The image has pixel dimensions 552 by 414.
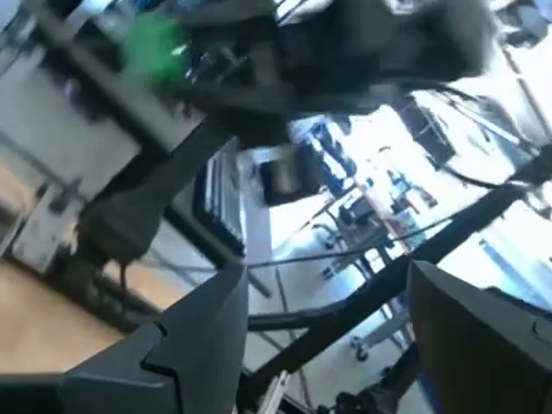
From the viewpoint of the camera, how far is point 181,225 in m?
0.959

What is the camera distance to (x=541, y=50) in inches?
149.99

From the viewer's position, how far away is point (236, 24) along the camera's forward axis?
26.4cm

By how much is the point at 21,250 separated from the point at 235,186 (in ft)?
2.350

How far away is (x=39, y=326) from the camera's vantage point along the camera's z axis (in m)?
0.547

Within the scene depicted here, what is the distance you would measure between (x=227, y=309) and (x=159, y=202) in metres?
0.549

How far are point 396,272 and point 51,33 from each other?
76.3cm

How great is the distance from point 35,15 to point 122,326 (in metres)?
0.608

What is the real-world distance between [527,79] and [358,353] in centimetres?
299.9

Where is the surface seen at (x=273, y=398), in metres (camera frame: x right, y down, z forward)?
(-0.003, 0.310, 0.729)

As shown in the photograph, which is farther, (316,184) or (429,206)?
(429,206)

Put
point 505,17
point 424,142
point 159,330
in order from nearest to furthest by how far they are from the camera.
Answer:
point 159,330 < point 505,17 < point 424,142

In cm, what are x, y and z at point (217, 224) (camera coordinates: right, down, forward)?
(-12.8, 3.7, 98.0)

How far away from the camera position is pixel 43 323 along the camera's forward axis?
1.822 ft

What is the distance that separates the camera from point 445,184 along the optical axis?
189.84 inches

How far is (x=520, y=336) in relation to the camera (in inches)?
2.61

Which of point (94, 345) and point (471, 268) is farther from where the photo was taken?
point (471, 268)

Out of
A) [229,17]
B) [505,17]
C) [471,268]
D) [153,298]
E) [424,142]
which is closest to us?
[229,17]

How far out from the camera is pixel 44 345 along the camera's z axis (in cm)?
53.5

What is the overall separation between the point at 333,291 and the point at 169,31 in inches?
189.27

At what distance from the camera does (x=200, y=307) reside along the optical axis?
80 mm

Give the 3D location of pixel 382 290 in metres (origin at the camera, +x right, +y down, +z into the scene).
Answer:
(0.168, 0.131, 0.702)
